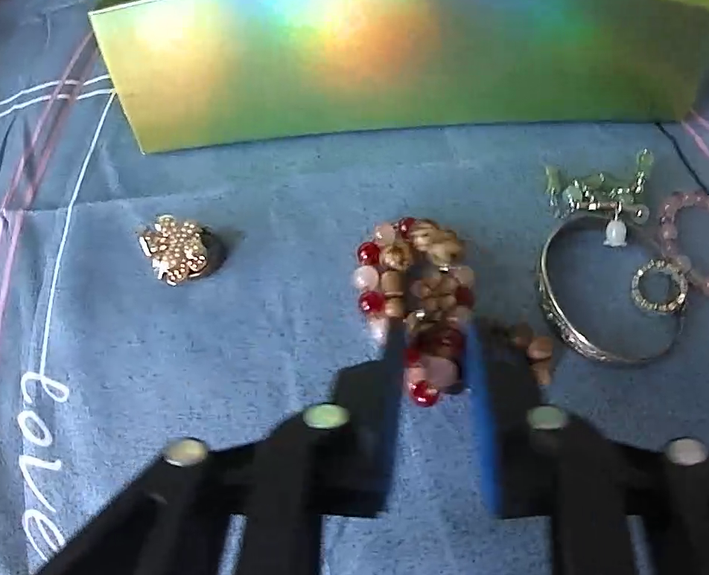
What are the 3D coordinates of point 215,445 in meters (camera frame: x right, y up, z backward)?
(-0.043, -0.048, -0.128)

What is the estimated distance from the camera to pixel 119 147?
18.9 cm

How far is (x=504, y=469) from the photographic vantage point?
70 millimetres

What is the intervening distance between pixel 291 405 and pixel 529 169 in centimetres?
12.9

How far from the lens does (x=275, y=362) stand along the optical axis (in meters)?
0.141

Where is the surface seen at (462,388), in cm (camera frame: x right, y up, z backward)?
(3.1, -3.1, -13.1)

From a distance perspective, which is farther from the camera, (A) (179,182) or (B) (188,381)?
(A) (179,182)

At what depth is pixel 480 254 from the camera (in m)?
0.156

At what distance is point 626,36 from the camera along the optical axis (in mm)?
140

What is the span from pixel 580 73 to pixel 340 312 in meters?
0.138

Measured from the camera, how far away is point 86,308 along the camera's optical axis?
149 mm

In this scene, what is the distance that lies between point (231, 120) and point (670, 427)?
0.645 ft

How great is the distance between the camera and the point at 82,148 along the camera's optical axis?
0.624 feet

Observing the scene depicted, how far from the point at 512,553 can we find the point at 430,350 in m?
0.065

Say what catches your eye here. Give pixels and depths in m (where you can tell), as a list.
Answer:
- red-and-brown beaded bracelet (416, 278)
- shiny green cardboard box (410, 54): 0.149 m

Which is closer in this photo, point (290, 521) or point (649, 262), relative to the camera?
point (290, 521)

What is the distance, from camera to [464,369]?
123 mm

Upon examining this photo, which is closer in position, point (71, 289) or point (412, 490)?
point (412, 490)
